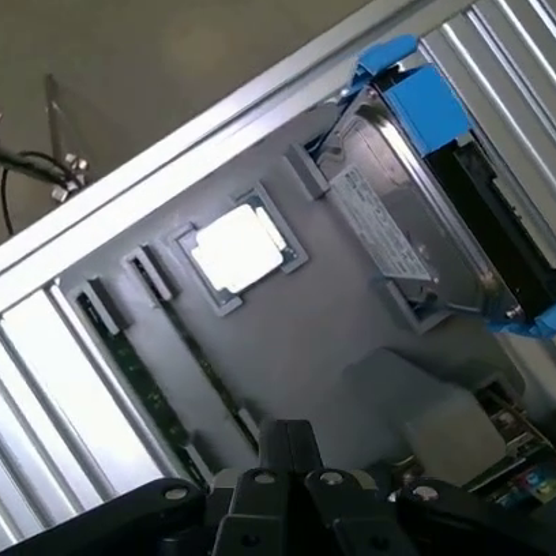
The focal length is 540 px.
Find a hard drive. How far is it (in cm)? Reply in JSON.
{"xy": [395, 222], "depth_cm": 23.2}
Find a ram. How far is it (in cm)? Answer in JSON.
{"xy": [149, 383], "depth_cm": 31.7}
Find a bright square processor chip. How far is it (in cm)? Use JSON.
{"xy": [240, 245], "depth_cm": 31.6}
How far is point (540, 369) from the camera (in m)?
0.333
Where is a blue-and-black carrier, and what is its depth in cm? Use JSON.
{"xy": [461, 160], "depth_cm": 18.3}
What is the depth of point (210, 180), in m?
0.335
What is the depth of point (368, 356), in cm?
32.5
